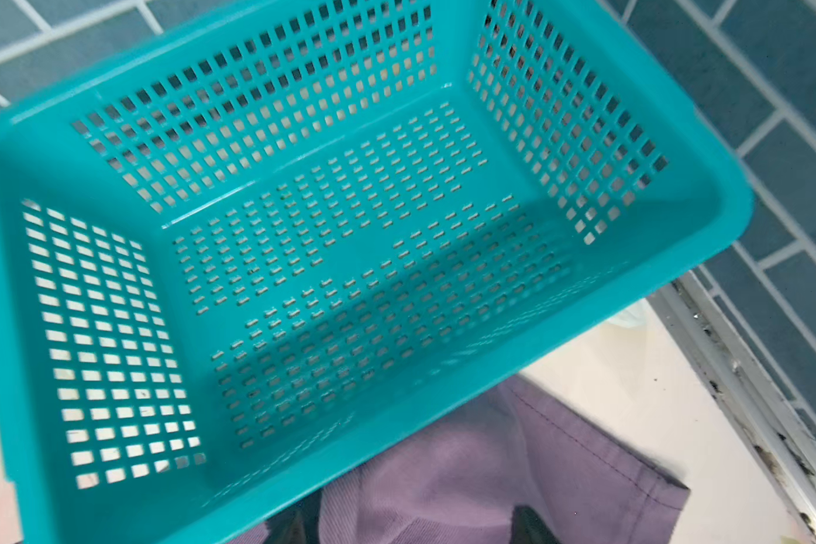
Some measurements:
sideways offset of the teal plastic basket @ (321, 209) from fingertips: 6.1 centimeters to the left
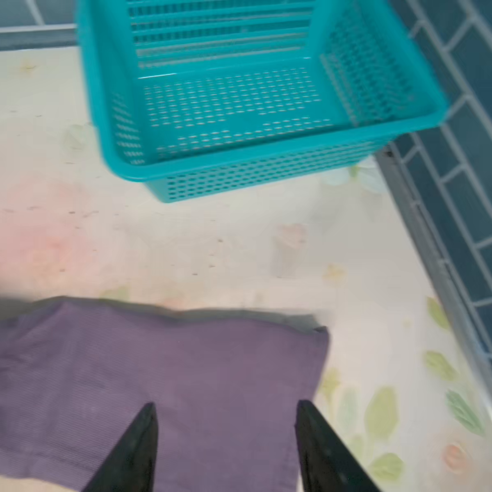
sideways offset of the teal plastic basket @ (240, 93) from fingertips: 3.1 centimeters to the right
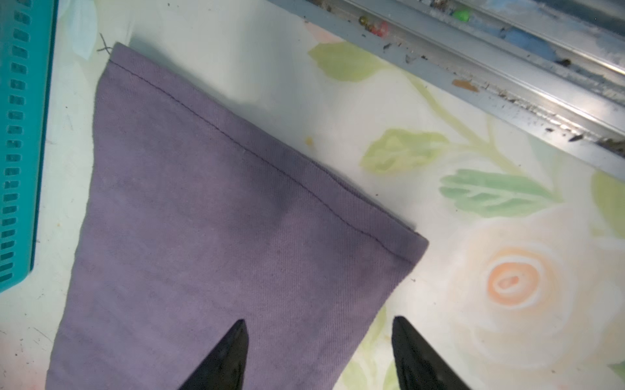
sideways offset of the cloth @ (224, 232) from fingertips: 6.2 centimeters to the left
